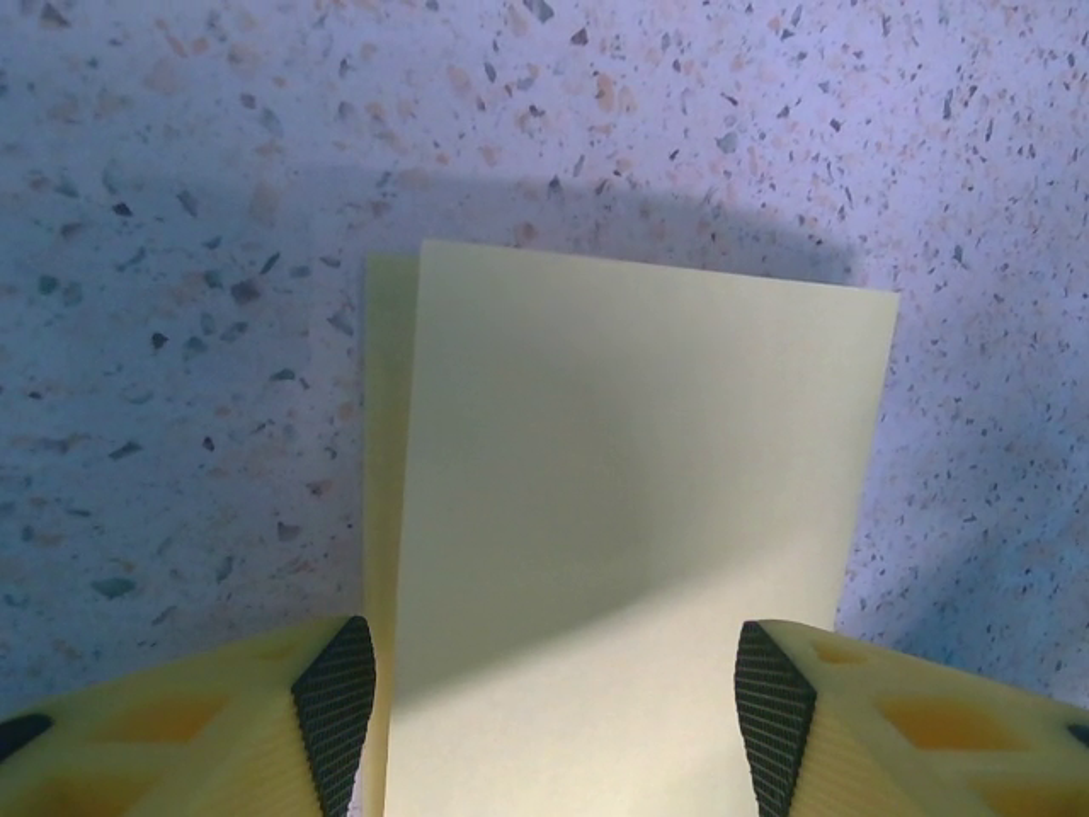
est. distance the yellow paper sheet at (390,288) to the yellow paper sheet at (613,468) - 46 mm.
